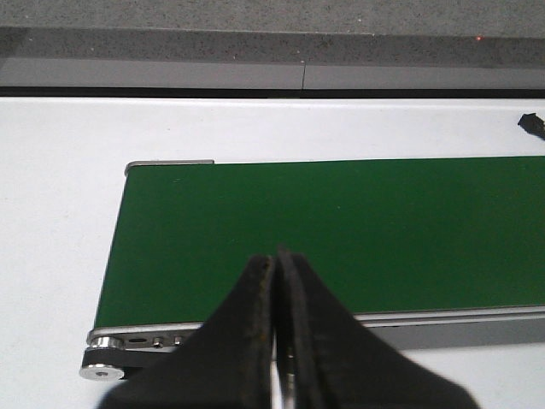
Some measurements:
Input: What distance separates point (442, 269) from the camera?
Options: 557 millimeters | 324 millimeters
Output: 324 millimeters
Input: Point (171, 242) is how far from the camera?
Options: 330 millimeters | 572 millimeters
Output: 330 millimeters
Input: What's the length of the vector from point (489, 174) to point (407, 204)?
Options: 39 millimeters | 59 millimeters | 25 millimeters | 92 millimeters
Output: 92 millimeters
Input: So how far away from us is point (178, 59) in this picture?
Options: 512 millimeters | 965 millimeters
Output: 512 millimeters
Input: Could you estimate how far point (489, 174) is from the camera?
Options: 805 millimeters | 559 millimeters | 271 millimeters | 389 millimeters
Output: 389 millimeters
Input: If you stretched a string from point (533, 184) straight to point (307, 205), how long would it be?
Options: 210 millimeters | 454 millimeters
Output: 210 millimeters
